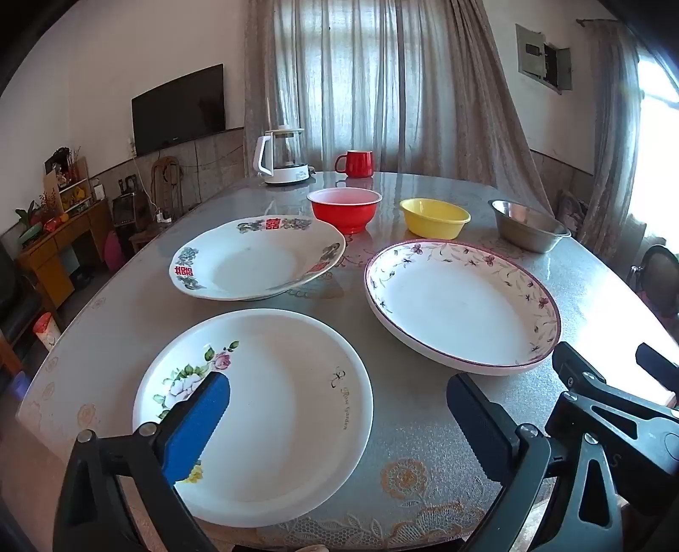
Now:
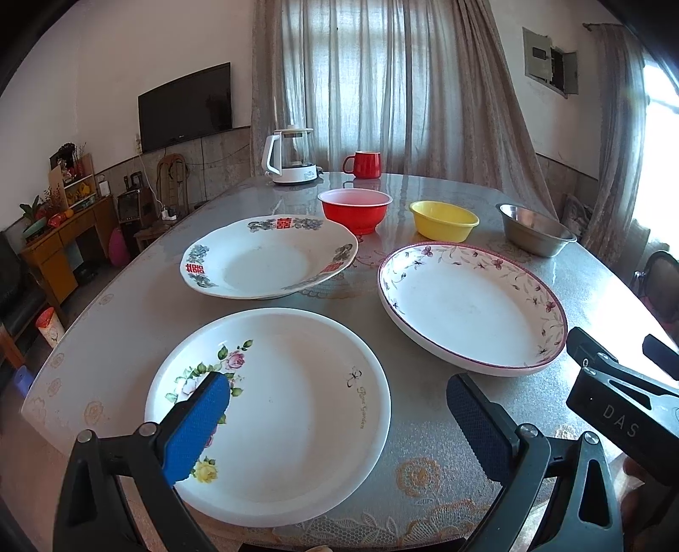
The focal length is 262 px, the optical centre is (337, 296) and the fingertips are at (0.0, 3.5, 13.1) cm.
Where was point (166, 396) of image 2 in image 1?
[154, 397]
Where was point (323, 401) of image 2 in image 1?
[306, 402]
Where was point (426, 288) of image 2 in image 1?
[415, 286]
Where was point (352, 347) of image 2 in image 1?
[336, 348]
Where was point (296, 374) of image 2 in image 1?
[280, 375]
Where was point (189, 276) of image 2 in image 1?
[178, 278]
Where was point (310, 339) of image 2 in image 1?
[294, 340]
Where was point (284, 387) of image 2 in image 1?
[269, 388]
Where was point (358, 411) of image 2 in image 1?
[342, 412]
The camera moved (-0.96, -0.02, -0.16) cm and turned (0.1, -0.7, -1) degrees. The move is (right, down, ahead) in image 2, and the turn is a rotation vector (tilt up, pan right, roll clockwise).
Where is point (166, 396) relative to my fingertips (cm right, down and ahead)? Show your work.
In image 1: (154, 397)
Lens distortion: too large to triangulate
Depth ≈ 13.6 cm
Right of the camera ≈ -11.2 cm
Down from the camera ≈ 6.6 cm
From the fingertips = (right, down, depth) - fingertips = (-11.2, 6.6, 13.6) - (0.0, 3.5, 13.1) = (-11.2, 3.1, 0.5) cm
Would closing now pinch that exact spot? no
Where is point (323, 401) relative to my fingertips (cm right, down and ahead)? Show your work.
In image 1: (306, 402)
Lens distortion: too large to triangulate
Depth ≈ 15.8 cm
Right of the camera ≈ -0.9 cm
Down from the camera ≈ 6.7 cm
From the fingertips = (right, down, depth) - fingertips = (-0.9, 6.7, 15.8) - (0.0, 3.5, 13.1) = (-0.9, 3.2, 2.7) cm
Would closing now pinch that exact spot? no
